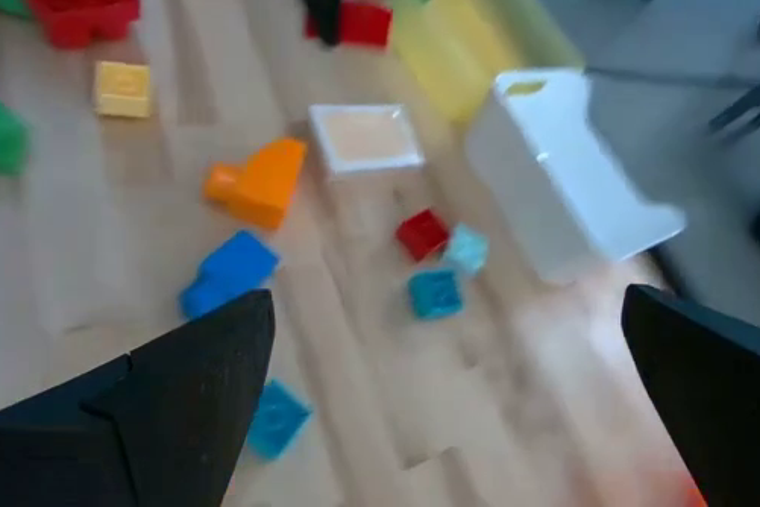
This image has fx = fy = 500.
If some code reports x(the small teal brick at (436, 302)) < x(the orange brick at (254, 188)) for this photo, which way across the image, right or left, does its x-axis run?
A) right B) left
B
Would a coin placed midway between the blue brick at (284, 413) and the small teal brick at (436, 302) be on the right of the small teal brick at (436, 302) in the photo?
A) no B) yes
A
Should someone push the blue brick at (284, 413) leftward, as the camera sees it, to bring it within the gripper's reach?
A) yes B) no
B
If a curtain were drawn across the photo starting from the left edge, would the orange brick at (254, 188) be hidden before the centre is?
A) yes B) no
A
